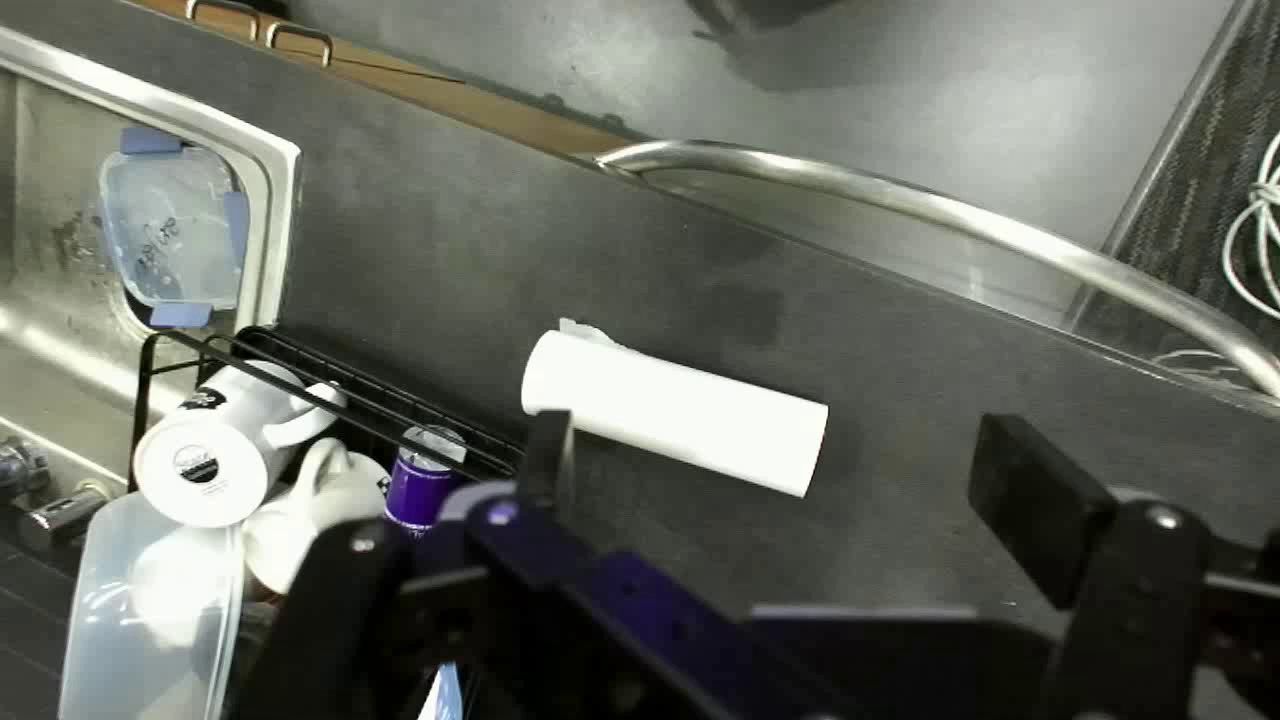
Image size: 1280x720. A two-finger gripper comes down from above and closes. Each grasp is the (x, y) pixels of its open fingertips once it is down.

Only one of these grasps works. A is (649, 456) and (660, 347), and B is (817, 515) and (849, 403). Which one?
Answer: A

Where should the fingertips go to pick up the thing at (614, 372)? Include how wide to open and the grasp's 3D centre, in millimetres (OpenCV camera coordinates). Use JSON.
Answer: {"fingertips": [[664, 459], [686, 353]], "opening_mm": 85, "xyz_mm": [25, 35, 534]}

